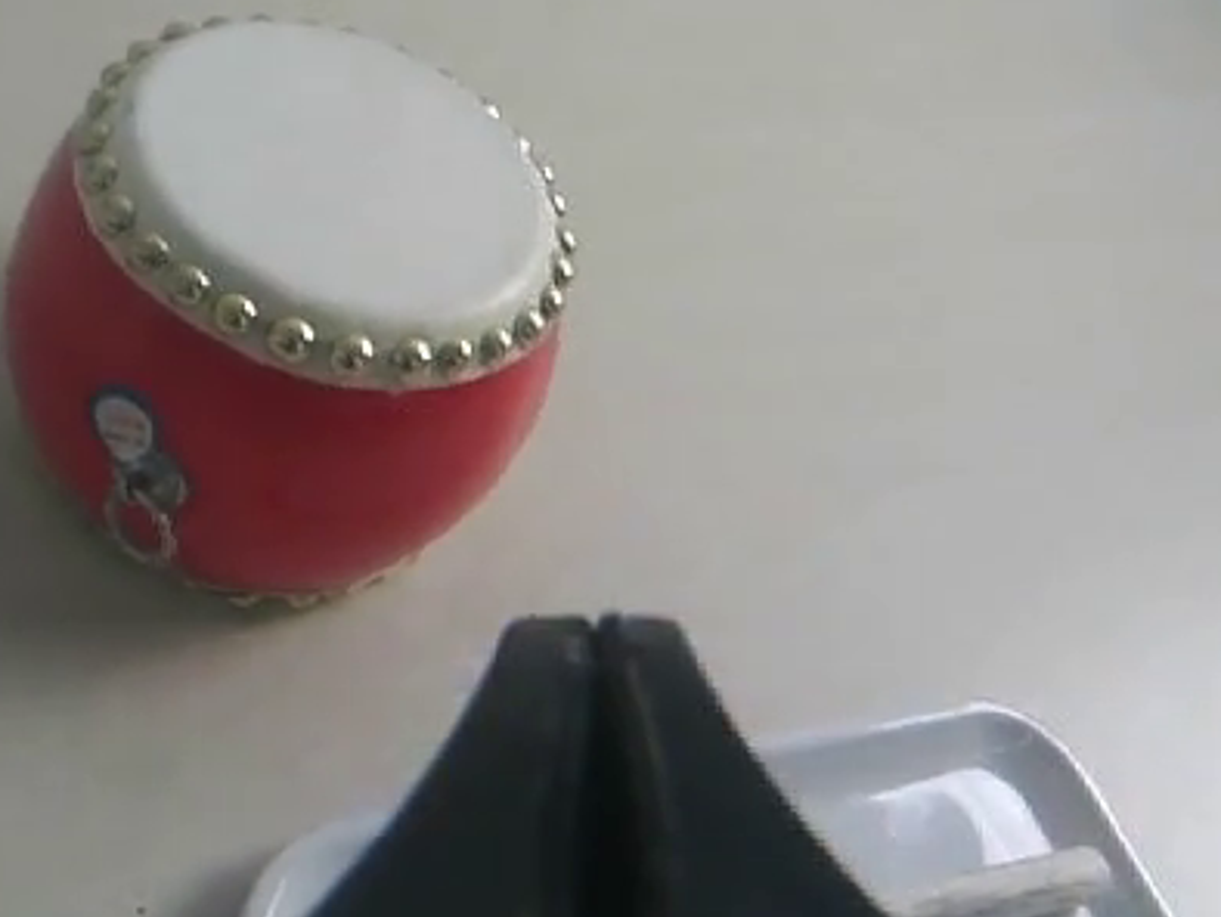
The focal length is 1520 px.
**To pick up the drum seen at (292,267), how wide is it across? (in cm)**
12.9 cm.

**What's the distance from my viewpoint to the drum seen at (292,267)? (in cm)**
33.4 cm.

